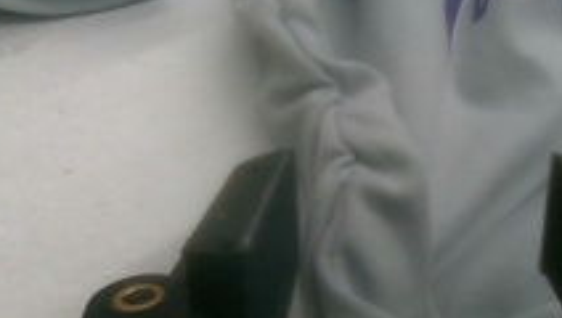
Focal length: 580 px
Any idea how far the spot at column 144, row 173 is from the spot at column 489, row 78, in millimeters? 86
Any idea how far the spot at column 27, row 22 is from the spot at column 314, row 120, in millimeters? 84
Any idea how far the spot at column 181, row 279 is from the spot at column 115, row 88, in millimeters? 82
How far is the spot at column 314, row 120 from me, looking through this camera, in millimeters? 107
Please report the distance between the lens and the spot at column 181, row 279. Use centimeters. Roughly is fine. 7
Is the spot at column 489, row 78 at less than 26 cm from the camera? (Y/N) Y.
